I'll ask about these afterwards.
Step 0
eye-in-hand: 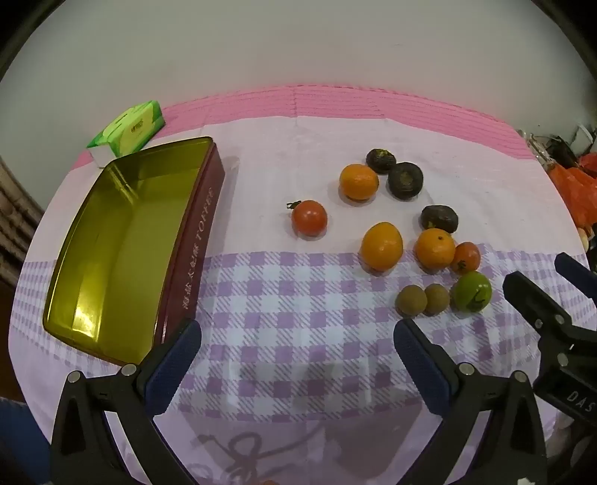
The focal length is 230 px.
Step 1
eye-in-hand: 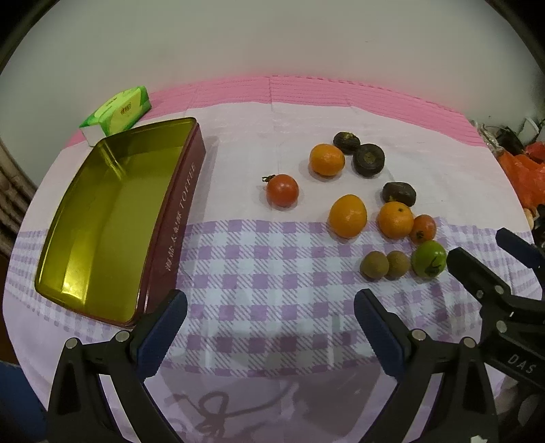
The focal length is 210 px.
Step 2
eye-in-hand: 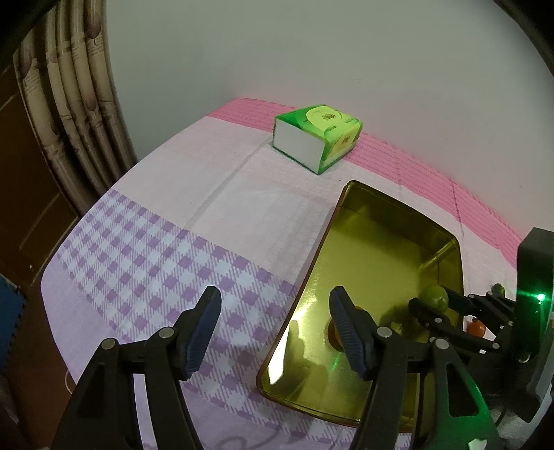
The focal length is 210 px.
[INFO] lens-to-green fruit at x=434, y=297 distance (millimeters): 158
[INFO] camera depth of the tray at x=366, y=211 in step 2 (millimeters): 258
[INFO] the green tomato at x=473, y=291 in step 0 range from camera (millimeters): 148
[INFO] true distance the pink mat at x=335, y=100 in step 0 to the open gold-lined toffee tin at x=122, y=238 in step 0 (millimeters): 406
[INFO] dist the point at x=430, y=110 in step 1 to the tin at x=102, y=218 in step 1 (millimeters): 707
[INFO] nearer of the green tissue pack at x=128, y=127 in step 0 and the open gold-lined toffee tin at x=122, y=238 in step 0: open gold-lined toffee tin
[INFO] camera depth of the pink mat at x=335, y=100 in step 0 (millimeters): 352
